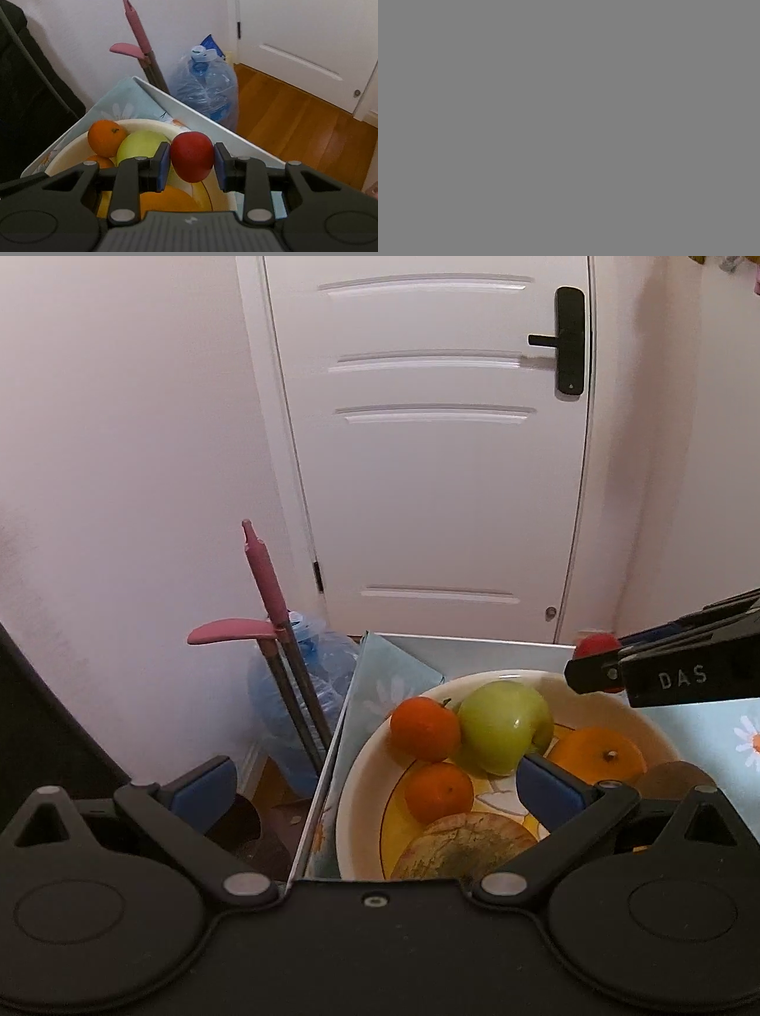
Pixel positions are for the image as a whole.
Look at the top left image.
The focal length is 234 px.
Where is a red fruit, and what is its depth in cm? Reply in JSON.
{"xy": [192, 160], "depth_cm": 12.6}
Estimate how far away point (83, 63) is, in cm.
71.8
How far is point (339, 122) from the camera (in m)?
1.047
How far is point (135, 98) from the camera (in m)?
0.268
